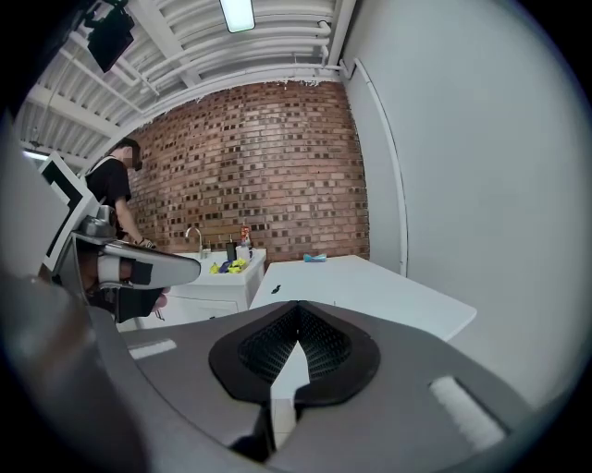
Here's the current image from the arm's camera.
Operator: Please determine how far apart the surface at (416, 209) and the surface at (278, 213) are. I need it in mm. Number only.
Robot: 881
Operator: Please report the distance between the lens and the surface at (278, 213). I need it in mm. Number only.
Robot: 1040
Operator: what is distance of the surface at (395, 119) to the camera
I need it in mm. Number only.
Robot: 561
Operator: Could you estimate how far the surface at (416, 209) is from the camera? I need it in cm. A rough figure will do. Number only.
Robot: 57
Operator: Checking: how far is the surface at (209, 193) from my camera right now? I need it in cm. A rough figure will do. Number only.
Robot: 100
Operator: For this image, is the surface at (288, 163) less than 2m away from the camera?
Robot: yes
